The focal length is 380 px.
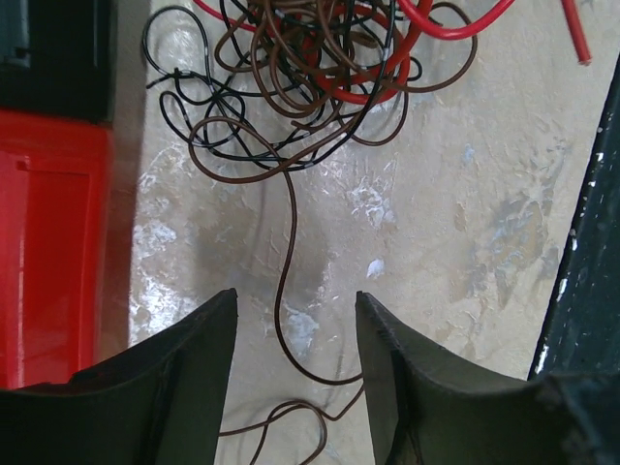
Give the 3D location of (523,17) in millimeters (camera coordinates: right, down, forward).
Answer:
(95, -99, 170)

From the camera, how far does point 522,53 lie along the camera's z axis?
174 millimetres

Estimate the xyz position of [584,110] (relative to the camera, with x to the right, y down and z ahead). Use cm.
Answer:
(13.5, -6.3, 18.7)

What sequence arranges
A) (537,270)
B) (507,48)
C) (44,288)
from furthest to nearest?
(537,270) > (507,48) > (44,288)

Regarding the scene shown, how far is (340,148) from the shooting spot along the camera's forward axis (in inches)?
6.62

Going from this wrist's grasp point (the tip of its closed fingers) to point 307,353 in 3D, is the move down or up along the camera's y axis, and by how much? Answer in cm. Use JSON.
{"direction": "down", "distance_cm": 3.4}

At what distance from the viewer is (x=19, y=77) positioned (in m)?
0.10

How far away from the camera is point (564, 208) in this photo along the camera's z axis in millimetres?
199

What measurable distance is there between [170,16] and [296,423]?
19.6 centimetres

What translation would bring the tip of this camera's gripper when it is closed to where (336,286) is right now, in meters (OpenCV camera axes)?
(0.018, 0.000, 0.035)

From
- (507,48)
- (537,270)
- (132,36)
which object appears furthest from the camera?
(537,270)

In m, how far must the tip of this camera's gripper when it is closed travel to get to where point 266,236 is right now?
0.04

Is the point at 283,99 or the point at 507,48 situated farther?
the point at 507,48

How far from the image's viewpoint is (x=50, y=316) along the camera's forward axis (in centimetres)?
12.2

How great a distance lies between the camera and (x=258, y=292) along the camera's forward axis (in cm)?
17.6

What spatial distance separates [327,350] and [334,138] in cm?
10.4

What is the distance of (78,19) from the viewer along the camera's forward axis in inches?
4.27

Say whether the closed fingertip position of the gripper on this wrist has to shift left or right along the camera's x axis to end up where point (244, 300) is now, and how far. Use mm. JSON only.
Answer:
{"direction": "left", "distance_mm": 25}

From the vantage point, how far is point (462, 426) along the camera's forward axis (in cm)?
4.9

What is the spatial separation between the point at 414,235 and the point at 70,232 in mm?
143

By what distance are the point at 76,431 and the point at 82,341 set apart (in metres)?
0.10

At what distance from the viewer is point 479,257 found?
195mm

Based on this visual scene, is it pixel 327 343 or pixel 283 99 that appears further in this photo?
pixel 327 343

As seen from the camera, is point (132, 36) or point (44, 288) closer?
point (44, 288)

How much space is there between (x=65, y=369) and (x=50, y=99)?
90 mm

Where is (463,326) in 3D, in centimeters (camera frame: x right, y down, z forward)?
(8.0, 4.9, 20.4)

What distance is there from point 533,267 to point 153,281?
0.19m
